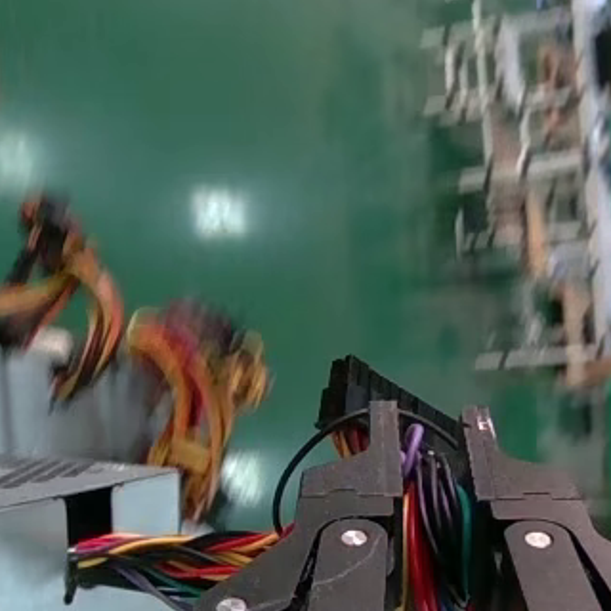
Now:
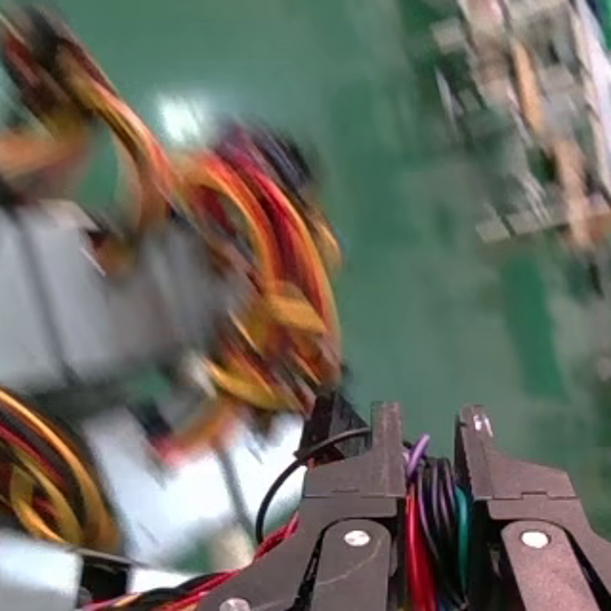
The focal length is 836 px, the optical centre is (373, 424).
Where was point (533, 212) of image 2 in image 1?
[531, 351]
